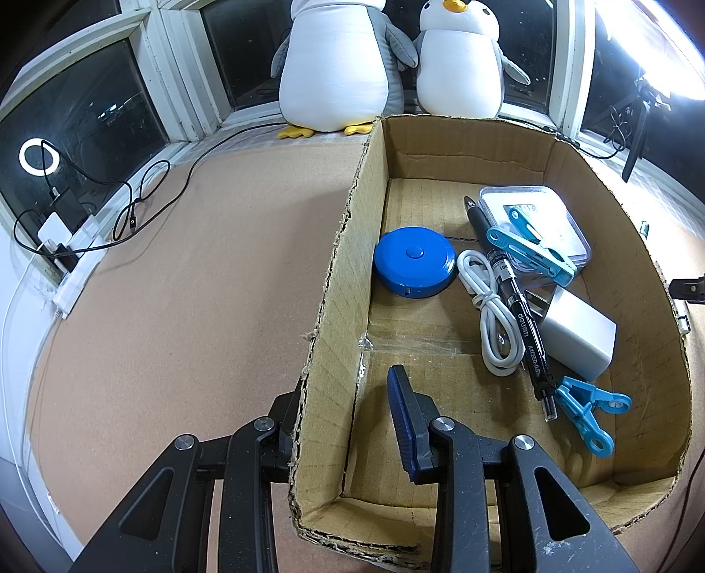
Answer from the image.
- So how far is pixel <217, 295> from pixel <514, 448>?
(A) 37 centimeters
(B) 20 centimeters
- B
- Can you estimate how far pixel <418, 186> is from pixel <204, 96>?
(A) 52 centimeters
(B) 105 centimeters
(C) 26 centimeters
- A
- Say the depth of pixel <204, 96>.
(A) 7 centimeters
(B) 12 centimeters
(C) 38 centimeters
(D) 21 centimeters
- C
- Which one is farther, camera-wise: pixel <508, 256> or pixel <418, 186>?
(A) pixel <508, 256>
(B) pixel <418, 186>
- B
- Of the two, pixel <217, 295> and pixel <144, 159>, which one is farther back?
(A) pixel <217, 295>
(B) pixel <144, 159>
- B
- How much distance separates the camera from pixel <514, 448>?
(A) 6 centimeters
(B) 3 centimeters
(C) 4 centimeters
(D) 2 centimeters
- A
- Estimate the camera's range to pixel <512, 225>.
(A) 10 centimeters
(B) 21 centimeters
(C) 14 centimeters
(D) 7 centimeters
- C
- Find the distance between pixel <512, 225> and pixel <144, 159>.
(A) 43 centimeters
(B) 63 centimeters
- B
